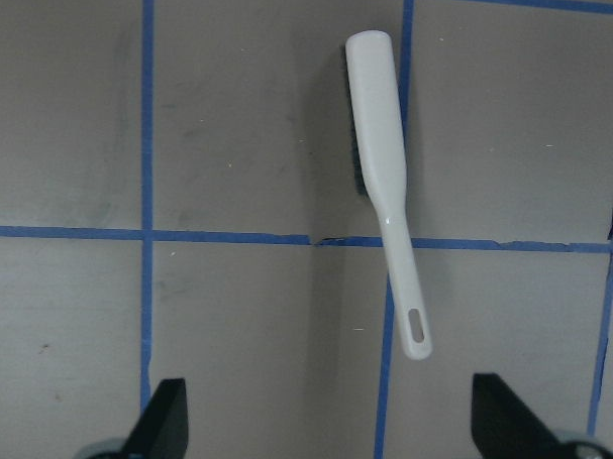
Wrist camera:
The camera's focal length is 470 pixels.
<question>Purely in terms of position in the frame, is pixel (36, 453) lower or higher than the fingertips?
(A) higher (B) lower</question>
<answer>(B)</answer>
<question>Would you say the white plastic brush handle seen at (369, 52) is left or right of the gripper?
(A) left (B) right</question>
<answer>(B)</answer>
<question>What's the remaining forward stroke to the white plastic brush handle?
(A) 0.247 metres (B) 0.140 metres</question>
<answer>(A)</answer>
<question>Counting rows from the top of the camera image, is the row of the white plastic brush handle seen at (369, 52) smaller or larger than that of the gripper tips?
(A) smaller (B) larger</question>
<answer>(A)</answer>
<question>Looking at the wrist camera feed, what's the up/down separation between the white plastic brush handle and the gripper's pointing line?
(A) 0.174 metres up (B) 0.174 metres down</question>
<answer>(A)</answer>
